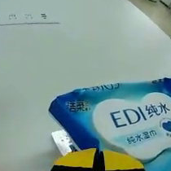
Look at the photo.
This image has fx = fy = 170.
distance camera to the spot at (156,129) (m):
0.15
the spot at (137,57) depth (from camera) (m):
0.42
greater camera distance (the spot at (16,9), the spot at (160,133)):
spot at (16,9)
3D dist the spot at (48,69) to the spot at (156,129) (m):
0.21
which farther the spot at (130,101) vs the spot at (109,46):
spot at (109,46)
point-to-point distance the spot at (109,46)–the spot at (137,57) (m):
0.08
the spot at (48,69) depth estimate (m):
0.30
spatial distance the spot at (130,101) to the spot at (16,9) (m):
0.39
